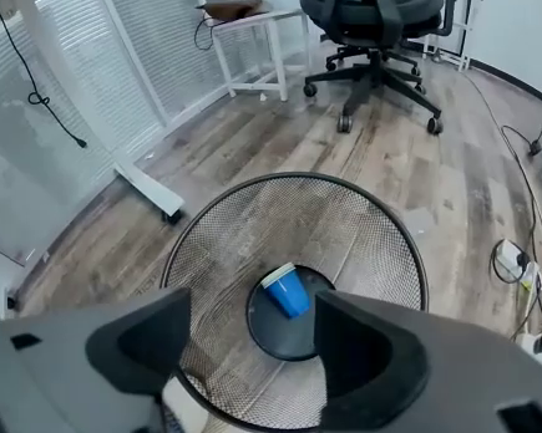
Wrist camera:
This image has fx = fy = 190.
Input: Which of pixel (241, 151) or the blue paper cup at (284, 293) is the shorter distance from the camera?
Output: the blue paper cup at (284, 293)
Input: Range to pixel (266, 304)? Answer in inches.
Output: ~14.5 in
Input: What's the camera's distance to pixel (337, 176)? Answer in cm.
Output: ~54.6 cm
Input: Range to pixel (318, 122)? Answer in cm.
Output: ~71.9 cm
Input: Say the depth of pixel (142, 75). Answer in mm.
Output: ~629 mm
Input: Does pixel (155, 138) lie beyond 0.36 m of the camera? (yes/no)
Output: yes
